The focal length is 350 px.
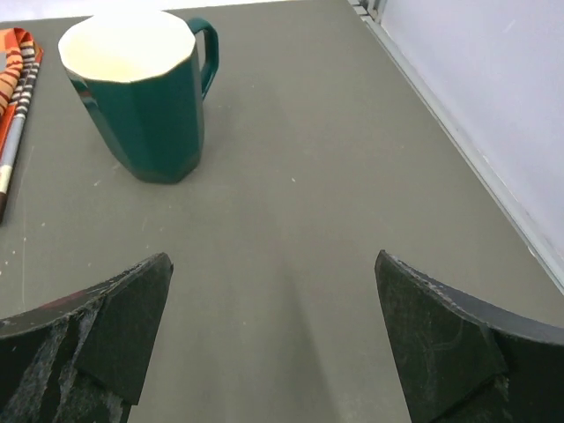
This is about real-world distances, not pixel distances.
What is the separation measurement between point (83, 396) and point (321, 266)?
196mm

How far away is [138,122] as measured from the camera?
226 mm

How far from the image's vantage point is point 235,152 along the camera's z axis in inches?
12.75

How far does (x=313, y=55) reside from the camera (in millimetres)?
422

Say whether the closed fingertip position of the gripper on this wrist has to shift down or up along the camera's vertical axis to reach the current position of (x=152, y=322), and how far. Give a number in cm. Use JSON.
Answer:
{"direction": "down", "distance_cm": 2.0}

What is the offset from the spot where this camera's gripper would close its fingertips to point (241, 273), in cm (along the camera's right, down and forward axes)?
(-2.6, 2.4, 10.7)

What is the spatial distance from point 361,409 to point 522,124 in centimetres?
30.3

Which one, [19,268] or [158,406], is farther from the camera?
[19,268]

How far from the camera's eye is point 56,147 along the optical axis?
0.315 m

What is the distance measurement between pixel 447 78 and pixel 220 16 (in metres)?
0.305

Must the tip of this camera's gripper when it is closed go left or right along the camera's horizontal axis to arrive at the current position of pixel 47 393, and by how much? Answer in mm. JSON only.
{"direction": "left", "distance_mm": 44}

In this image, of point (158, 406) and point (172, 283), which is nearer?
point (158, 406)

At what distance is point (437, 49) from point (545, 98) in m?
0.163

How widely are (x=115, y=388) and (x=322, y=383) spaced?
0.494 feet

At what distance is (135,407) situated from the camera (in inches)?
8.04

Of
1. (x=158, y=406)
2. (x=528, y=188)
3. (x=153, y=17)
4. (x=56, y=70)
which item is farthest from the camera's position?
(x=56, y=70)

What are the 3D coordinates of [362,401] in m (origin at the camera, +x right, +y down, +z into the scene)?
(0.050, 0.116, 0.213)

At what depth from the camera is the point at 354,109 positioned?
36.8 centimetres

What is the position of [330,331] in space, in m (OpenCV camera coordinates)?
(0.034, 0.080, 0.236)

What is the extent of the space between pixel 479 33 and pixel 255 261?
0.340 m

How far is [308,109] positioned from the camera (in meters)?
0.364

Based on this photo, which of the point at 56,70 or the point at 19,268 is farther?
the point at 56,70

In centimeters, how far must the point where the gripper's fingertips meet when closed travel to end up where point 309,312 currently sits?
10.8

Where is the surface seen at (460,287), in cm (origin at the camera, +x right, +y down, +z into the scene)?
(13.5, 5.6, 26.0)

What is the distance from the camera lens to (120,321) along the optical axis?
0.102m

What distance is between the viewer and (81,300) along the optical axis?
92mm

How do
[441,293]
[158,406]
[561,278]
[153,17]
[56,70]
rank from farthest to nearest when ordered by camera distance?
[56,70] → [561,278] → [153,17] → [158,406] → [441,293]
